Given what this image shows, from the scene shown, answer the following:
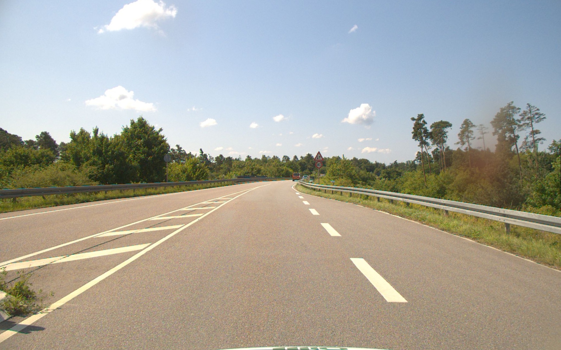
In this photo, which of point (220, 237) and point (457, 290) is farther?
point (220, 237)

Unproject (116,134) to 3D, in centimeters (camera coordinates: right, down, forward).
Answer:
(-1467, -312, 4103)

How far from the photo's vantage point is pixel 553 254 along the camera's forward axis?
28.6 ft

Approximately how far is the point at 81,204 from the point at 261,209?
313 inches

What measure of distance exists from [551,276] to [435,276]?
74.8 inches

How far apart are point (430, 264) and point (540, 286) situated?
1859 mm

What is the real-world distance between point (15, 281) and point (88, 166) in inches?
1288

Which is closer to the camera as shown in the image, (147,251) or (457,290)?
(457,290)

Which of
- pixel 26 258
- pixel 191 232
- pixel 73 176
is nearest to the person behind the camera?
pixel 26 258

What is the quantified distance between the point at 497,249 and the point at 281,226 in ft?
19.2

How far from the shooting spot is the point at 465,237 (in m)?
11.9

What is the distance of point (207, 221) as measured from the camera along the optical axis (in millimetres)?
14762

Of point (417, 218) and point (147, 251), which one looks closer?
point (147, 251)

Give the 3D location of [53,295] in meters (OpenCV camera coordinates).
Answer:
(-2.78, 1.42, 5.67)

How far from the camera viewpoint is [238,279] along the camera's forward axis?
6815 mm

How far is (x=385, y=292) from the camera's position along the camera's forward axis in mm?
6111

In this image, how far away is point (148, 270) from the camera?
7.31 meters

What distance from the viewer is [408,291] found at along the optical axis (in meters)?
6.28

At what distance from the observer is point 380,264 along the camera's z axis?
26.8 ft

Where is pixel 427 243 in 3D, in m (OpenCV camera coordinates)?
(3.23, 1.54, 10.70)

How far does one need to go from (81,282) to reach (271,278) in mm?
2636

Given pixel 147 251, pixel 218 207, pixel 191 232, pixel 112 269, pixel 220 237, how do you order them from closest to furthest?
1. pixel 112 269
2. pixel 147 251
3. pixel 220 237
4. pixel 191 232
5. pixel 218 207

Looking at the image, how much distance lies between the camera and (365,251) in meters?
9.42
